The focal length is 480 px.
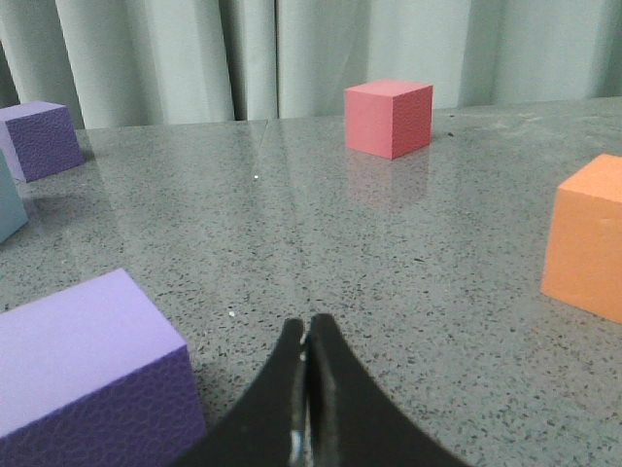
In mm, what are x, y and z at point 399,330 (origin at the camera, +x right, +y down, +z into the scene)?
(45, 53, 237)

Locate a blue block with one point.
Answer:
(8, 206)

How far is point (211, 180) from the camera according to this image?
43.6 centimetres

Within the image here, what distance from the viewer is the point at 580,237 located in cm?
23.2

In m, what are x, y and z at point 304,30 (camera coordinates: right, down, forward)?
(-0.004, -0.226, 0.569)

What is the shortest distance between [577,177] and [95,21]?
551 millimetres

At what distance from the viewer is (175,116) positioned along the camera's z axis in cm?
63.0

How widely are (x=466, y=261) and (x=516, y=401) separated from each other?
0.107 m

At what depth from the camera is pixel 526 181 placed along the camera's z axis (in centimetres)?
39.0

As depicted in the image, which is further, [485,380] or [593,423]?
[485,380]

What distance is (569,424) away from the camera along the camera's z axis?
0.184m

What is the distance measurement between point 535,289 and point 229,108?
46.1 cm

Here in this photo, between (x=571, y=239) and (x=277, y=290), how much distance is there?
0.154 meters

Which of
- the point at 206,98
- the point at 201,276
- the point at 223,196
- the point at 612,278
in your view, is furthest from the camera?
the point at 206,98

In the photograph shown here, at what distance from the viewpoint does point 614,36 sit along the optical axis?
58.7 centimetres

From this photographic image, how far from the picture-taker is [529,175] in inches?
15.73

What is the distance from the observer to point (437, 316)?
0.245 m
